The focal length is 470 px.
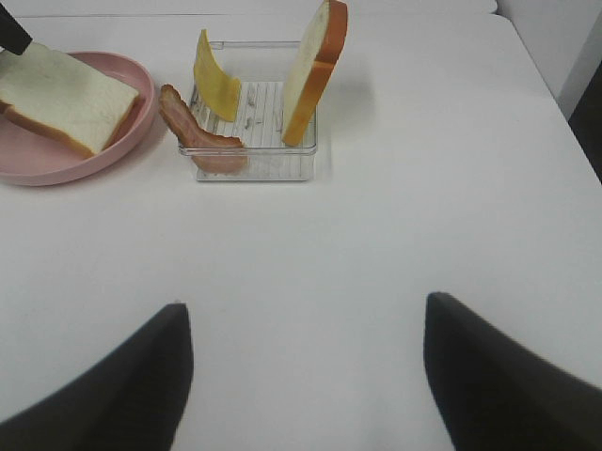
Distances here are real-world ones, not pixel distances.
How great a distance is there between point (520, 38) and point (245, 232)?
0.461 m

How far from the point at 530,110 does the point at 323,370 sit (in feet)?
1.243

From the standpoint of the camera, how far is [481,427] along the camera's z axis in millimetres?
90

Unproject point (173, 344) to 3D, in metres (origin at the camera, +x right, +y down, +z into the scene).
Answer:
(-0.028, 0.030, 0.103)

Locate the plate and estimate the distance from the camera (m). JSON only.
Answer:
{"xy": [113, 141], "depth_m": 0.509}

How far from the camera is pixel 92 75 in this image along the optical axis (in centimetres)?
51.0

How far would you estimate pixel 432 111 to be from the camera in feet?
1.758

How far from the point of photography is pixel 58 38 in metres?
0.650

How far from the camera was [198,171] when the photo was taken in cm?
46.8

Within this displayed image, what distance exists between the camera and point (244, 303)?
0.386m

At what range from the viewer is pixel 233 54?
0.560 metres

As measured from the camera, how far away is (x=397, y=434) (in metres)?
0.319

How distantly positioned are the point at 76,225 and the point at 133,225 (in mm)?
53

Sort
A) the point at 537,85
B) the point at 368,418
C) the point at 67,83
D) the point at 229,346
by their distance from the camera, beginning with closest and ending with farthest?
the point at 368,418 < the point at 229,346 < the point at 67,83 < the point at 537,85

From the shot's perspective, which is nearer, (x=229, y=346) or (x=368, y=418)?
(x=368, y=418)

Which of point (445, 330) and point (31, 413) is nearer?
point (31, 413)

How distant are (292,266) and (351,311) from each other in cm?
6.5

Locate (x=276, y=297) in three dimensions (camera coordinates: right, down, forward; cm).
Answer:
(-2.1, 7.3, 38.8)
